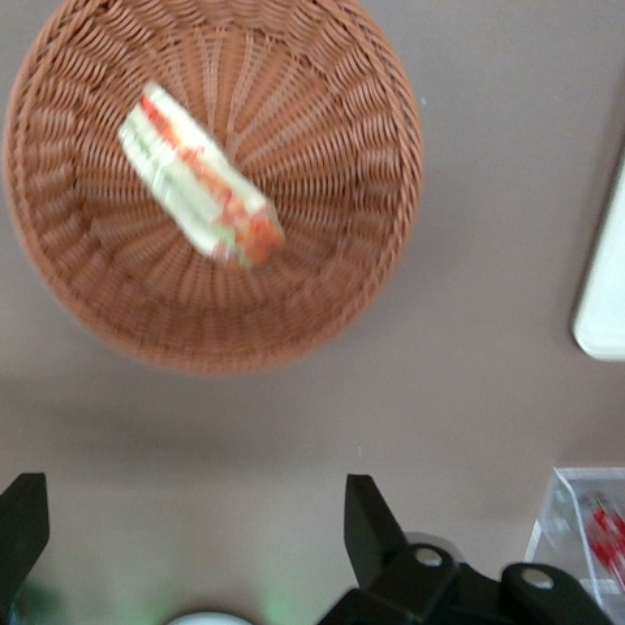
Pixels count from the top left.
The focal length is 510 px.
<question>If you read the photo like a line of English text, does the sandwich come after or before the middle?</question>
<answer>before</answer>
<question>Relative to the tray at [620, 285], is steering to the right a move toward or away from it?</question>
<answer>toward</answer>
